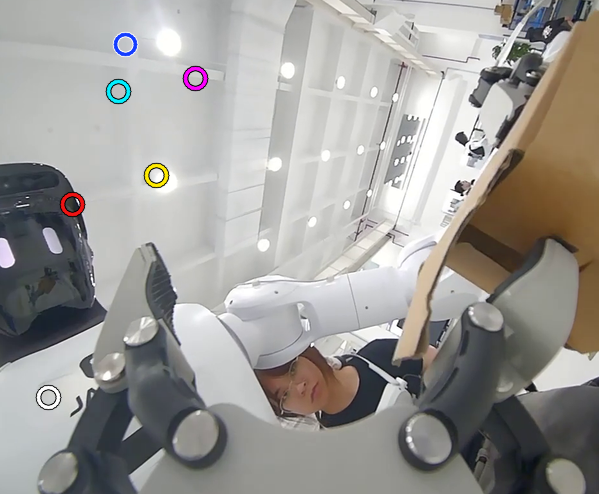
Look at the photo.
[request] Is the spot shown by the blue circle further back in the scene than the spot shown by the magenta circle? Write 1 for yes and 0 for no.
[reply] 0
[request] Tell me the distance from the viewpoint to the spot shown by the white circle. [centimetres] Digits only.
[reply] 25
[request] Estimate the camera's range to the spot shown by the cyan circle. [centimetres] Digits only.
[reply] 338
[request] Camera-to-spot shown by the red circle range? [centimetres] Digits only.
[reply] 44
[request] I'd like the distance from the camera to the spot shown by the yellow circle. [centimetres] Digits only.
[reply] 406
